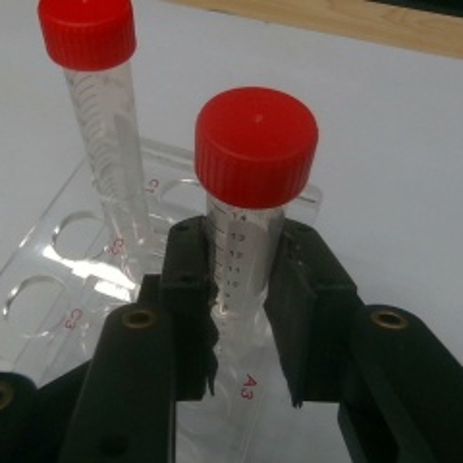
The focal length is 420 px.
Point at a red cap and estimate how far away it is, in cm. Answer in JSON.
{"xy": [257, 128], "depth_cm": 5.6}
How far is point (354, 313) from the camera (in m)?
0.073
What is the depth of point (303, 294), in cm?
7.5
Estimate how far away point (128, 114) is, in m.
0.106
